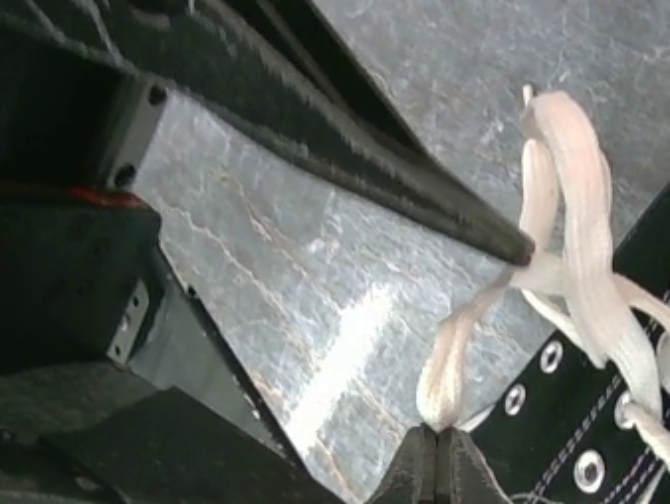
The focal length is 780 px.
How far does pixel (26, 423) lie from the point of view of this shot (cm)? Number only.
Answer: 15.4
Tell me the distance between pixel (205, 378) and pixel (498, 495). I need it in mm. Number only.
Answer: 321
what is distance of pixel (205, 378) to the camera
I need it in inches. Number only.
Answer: 16.1
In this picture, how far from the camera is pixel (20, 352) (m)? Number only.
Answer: 0.170
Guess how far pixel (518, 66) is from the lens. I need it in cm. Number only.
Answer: 25.1
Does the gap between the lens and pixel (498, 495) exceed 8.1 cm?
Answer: Yes.
